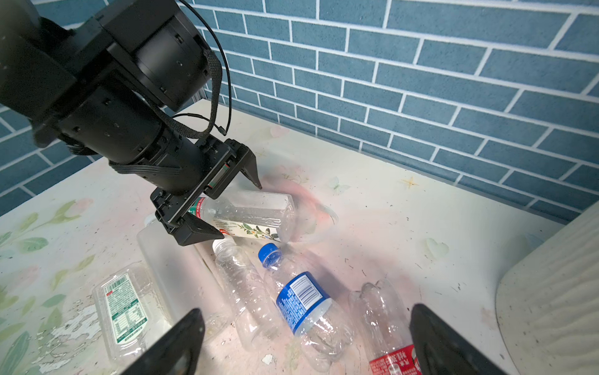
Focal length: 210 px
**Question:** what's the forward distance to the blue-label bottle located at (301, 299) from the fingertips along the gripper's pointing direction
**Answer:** 0.108 meters

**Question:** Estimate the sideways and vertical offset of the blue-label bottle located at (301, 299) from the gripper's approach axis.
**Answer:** 0.001 meters left, 0.123 meters down

